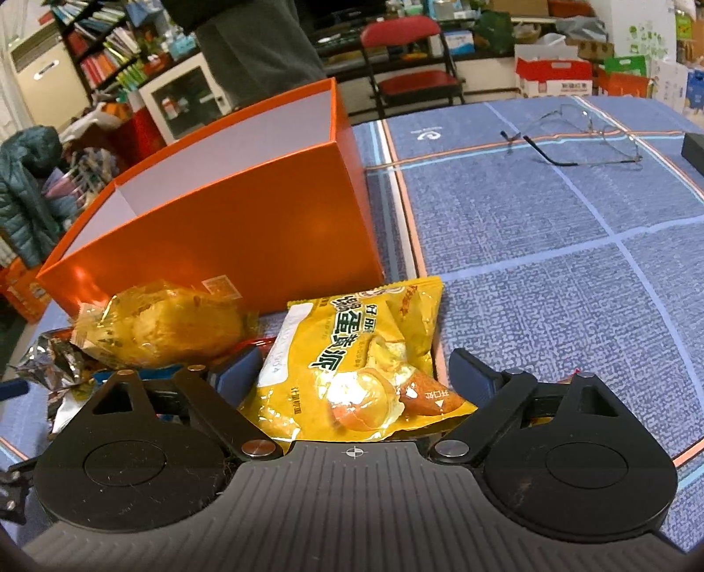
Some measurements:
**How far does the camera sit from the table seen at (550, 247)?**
19.1 centimetres

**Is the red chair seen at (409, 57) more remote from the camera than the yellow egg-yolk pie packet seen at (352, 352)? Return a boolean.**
true

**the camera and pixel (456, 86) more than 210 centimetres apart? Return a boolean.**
false

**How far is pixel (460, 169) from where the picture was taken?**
27.8 centimetres

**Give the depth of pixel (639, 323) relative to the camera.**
13.5 centimetres

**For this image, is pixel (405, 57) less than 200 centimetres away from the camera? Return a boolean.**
true

